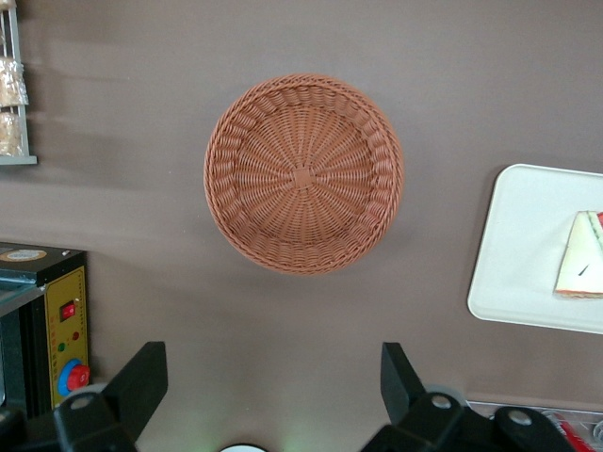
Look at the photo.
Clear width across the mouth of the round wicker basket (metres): 0.27
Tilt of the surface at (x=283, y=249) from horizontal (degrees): 48
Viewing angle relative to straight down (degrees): 12
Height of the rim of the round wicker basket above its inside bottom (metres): 0.05
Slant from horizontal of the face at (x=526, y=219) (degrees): 0
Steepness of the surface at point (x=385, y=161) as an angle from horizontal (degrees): 59
